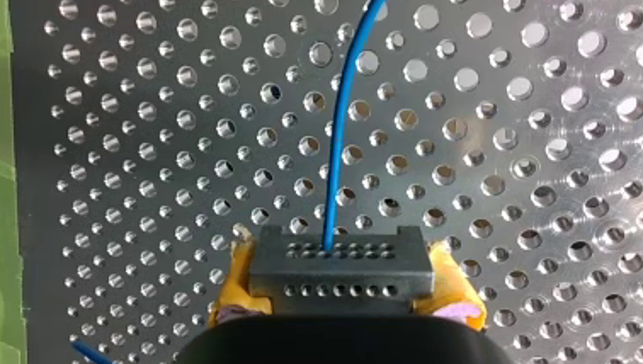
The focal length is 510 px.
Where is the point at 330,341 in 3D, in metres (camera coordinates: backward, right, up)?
(-0.083, 0.002, -0.026)

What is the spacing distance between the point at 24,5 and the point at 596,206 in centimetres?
26.8

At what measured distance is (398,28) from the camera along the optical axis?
7.93 inches

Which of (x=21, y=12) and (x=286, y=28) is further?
(x=21, y=12)

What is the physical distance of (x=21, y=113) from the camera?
26.5 centimetres

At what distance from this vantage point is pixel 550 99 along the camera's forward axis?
195mm

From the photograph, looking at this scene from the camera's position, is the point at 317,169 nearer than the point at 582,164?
No

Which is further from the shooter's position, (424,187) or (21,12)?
(21,12)

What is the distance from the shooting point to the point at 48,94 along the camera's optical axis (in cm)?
25.6

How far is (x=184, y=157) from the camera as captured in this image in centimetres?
25.0

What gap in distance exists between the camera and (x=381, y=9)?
0.200 m

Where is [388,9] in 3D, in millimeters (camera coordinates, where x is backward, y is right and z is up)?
(-200, 26, 67)

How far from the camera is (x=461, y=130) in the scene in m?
0.208

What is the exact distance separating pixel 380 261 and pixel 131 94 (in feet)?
0.564

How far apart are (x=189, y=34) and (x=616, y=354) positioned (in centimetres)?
23.3

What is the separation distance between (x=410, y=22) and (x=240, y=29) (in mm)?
71

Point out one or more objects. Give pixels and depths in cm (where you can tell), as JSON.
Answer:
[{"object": "blue cable", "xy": [339, 135]}, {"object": "grey connector block", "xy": [339, 262], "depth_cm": 11.9}]

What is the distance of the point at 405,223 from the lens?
228mm
